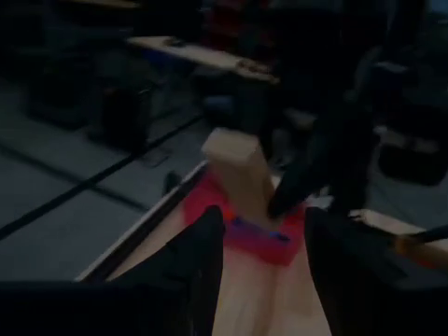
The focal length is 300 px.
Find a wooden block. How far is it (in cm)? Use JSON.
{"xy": [232, 150], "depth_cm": 14.9}
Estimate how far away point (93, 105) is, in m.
2.485
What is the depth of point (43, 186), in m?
1.939
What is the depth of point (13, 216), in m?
1.666
